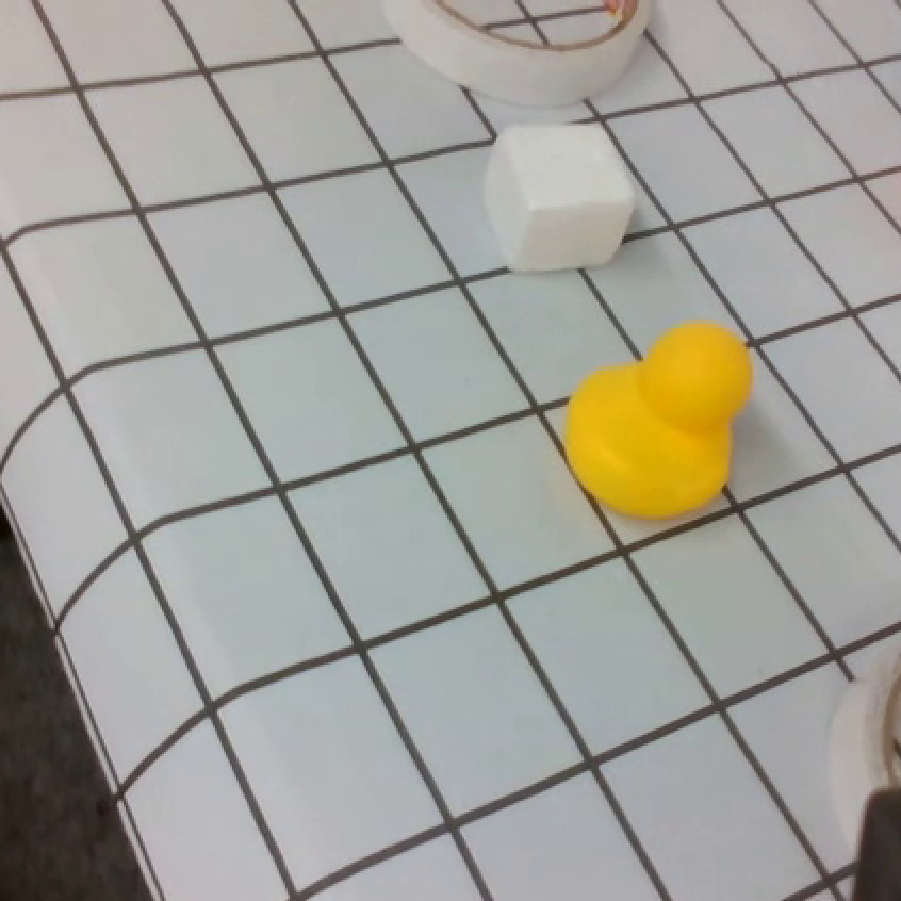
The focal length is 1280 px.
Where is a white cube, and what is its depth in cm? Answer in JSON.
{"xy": [559, 186], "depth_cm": 39.3}
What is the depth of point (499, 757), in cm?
32.4
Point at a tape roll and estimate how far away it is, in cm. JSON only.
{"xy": [508, 69], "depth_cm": 44.9}
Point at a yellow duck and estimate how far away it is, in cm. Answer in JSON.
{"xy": [648, 424], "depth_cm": 35.4}
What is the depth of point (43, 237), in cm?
37.5
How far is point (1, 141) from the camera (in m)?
0.39
